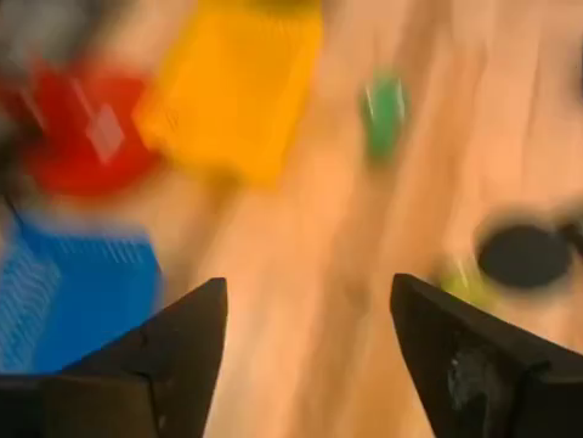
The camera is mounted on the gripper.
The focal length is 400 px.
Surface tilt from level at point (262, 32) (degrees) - 72°
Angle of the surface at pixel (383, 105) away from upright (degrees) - 87°
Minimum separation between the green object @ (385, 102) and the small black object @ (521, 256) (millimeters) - 99 mm
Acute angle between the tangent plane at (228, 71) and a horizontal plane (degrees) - 2°
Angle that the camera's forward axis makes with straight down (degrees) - 21°
